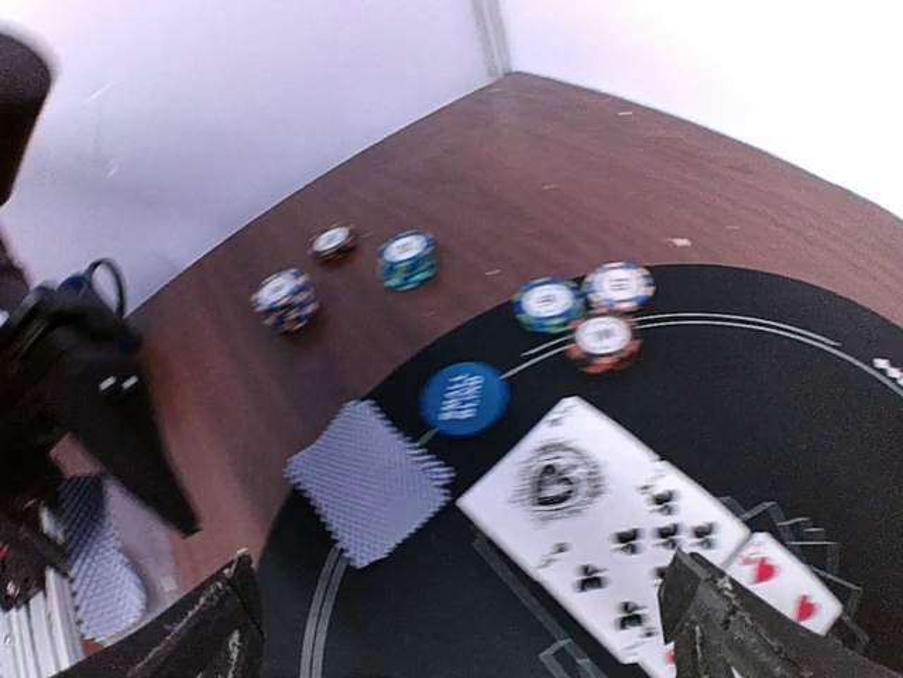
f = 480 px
Input: Planning a pinch grasp on the blue small-blind disc: how wide is it in cm? Leave out the unit.
Output: 5.2
Input: Of the two, the card located at 766,568 and the blue small-blind disc, which is closest to the camera?
Output: card
